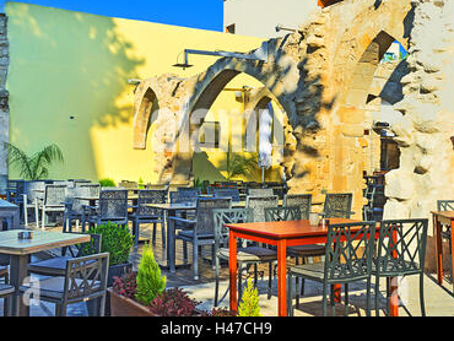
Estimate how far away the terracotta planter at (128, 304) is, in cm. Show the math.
Edge pixels: (109, 314), (156, 314)
Real span: about 24.9 cm
Apparent span = 156 - 109 = 47 px
Focal length: about 560 px
Distance from the camera = focal length * real span / apparent span = 560 * 24.9 / 47 = 296.7 cm
